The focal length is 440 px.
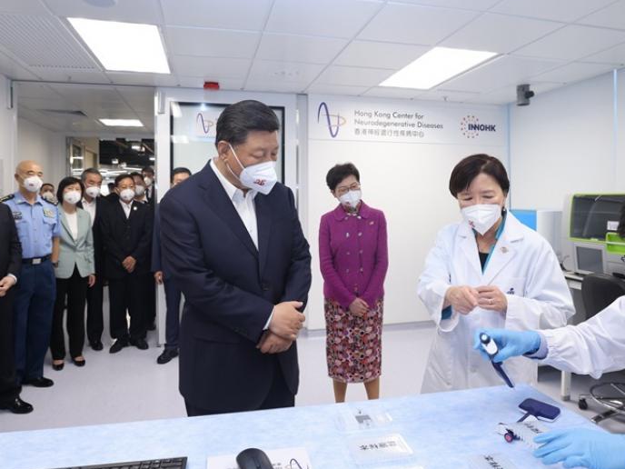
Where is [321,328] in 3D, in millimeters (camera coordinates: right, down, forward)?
(89, 1090, 5063)

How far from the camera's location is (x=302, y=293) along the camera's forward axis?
1625 mm

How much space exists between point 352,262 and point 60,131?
7004mm

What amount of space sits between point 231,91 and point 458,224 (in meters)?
3.58

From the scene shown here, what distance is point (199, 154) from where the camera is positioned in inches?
191

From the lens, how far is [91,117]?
6.38 m

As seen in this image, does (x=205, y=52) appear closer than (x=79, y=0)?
No

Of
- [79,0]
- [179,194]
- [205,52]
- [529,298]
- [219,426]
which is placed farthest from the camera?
[205,52]

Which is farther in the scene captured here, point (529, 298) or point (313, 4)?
point (313, 4)

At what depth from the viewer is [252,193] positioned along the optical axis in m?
1.65

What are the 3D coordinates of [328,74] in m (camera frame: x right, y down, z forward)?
(0.14, -1.57, 4.35)

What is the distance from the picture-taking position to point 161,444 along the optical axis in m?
1.05

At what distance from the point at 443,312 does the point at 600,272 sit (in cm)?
271

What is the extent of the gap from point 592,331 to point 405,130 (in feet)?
14.1

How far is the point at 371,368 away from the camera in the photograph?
2815mm

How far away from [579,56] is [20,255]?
4.82 m

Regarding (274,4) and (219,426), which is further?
(274,4)

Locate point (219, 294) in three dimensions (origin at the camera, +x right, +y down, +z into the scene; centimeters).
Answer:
(-30, 19, 138)

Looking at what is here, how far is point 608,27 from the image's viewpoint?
3.43m

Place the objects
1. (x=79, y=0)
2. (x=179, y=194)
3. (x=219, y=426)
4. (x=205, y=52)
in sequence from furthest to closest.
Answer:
(x=205, y=52) > (x=79, y=0) > (x=179, y=194) > (x=219, y=426)

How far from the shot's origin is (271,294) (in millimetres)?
1543

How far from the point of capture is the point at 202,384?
1445mm

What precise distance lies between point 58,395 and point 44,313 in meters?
0.65
